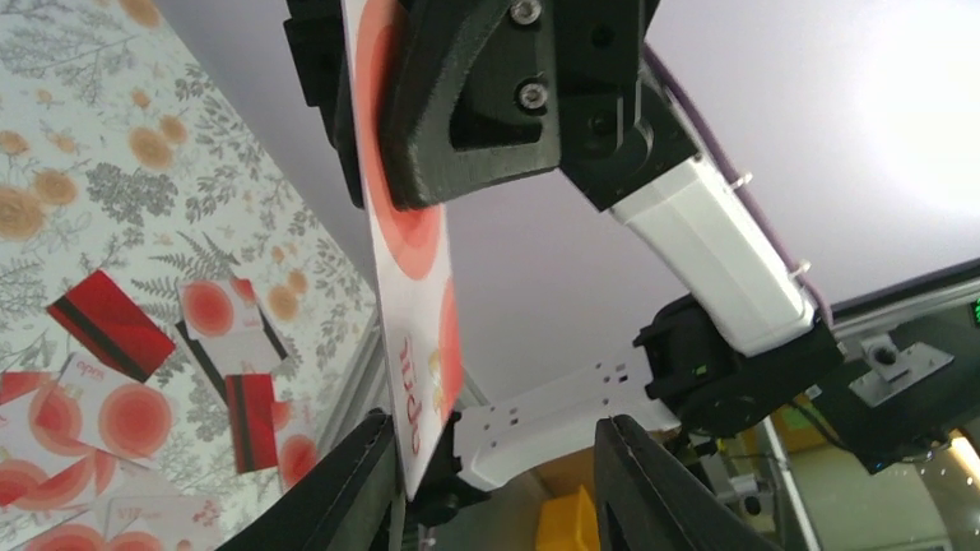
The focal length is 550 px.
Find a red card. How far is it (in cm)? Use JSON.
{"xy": [251, 397], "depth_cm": 50.3}
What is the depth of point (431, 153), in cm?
9.4
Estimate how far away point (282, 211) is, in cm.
64.7
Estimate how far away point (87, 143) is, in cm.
45.3
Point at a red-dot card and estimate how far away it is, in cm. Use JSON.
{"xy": [105, 411], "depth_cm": 38.4}
